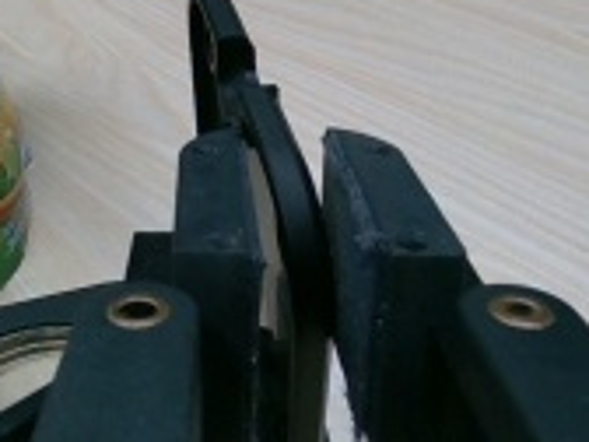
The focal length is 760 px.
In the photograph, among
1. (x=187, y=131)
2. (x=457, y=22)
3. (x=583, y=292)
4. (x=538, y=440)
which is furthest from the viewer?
(x=457, y=22)

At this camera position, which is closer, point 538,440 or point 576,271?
point 538,440

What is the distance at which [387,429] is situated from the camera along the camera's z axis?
0.082 m

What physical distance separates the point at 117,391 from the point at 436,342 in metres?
0.033

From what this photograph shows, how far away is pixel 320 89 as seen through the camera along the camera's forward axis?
37.0 cm

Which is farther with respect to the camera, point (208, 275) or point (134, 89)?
point (134, 89)

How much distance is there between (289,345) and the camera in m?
0.096

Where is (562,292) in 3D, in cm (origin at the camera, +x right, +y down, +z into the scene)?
(9.4, 2.5, 28.4)

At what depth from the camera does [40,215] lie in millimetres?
316

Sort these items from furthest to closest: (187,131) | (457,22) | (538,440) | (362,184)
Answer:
(457,22), (187,131), (362,184), (538,440)

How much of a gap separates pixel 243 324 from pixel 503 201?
256mm

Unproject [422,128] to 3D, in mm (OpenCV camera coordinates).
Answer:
(57, -42, 349)

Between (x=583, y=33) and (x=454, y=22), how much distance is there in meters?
0.064

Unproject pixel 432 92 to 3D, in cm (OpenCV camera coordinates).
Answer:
(6.5, -6.1, 36.6)

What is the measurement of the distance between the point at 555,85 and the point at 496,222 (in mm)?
98

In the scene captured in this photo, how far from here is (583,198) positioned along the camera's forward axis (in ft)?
1.040

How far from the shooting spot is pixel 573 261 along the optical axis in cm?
29.5

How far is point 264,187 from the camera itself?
0.323 feet

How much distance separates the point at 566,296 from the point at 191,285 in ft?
0.771

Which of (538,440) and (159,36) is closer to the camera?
(538,440)

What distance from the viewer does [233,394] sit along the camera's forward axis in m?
0.079

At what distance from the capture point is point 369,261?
0.078m

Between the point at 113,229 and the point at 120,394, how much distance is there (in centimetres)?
25.9
